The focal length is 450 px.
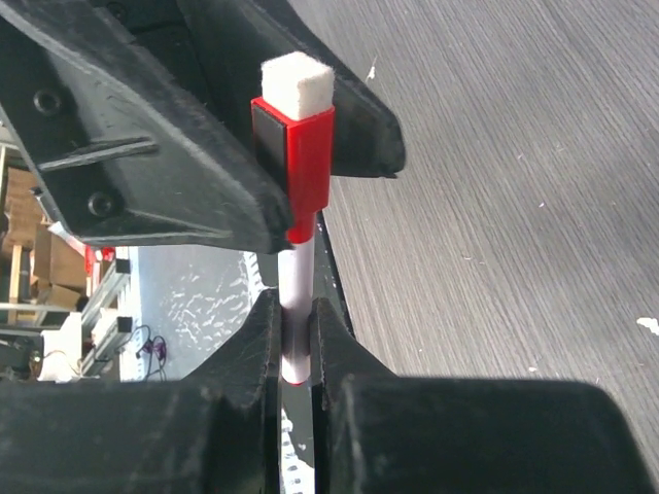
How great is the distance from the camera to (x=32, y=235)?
3356mm

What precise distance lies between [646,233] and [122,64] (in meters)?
0.243

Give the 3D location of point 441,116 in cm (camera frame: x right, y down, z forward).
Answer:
(8.1, -9.4, 32.8)

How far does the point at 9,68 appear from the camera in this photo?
0.108 metres

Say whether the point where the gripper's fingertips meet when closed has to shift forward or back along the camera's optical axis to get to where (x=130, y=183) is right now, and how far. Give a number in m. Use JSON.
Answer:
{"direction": "back", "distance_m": 0.033}

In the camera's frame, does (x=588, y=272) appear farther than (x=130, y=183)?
Yes

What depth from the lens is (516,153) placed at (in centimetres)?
28.2

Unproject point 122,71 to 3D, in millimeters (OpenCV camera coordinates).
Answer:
(-42, -36, 89)

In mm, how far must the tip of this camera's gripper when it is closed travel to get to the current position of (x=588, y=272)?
176

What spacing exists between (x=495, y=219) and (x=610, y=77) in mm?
96

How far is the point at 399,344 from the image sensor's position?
331mm

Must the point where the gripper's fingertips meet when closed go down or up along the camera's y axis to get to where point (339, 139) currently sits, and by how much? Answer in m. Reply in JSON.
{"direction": "up", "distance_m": 0.046}

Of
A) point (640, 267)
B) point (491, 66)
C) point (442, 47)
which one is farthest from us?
point (442, 47)

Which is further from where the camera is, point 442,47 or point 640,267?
point 442,47

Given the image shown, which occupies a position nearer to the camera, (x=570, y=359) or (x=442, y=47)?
(x=570, y=359)

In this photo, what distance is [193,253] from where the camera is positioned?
61.0 cm

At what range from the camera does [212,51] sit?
13.4 centimetres

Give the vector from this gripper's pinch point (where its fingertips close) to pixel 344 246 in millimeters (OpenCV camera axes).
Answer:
(23, -20, 241)

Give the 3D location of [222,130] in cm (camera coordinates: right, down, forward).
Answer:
(-2.1, -2.3, 8.6)

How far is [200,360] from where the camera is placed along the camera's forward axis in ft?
1.821

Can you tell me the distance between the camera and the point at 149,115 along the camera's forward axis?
0.289ft

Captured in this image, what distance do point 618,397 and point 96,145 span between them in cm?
25.4

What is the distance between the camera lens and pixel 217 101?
0.474 feet

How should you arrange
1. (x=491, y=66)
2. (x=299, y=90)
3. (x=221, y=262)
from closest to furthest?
(x=299, y=90)
(x=491, y=66)
(x=221, y=262)

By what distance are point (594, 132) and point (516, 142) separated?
0.044 meters

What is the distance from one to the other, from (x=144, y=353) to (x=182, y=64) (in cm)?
65.0

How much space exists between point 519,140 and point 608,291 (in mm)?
104
